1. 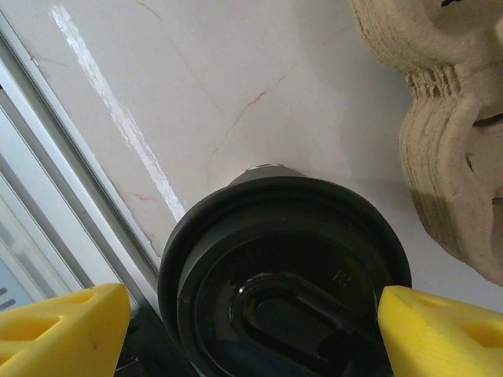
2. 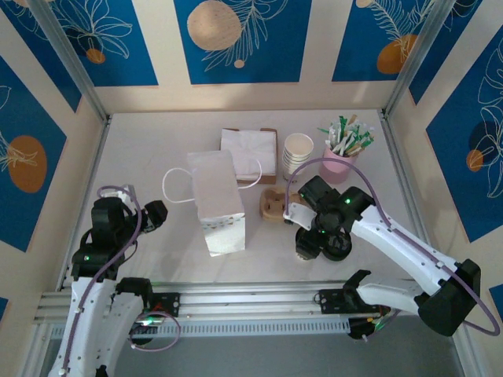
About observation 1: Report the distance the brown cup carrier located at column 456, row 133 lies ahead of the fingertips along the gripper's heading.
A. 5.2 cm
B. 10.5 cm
A
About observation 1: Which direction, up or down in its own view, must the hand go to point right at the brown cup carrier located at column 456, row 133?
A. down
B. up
B
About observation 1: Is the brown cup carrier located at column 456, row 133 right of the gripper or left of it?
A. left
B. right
B
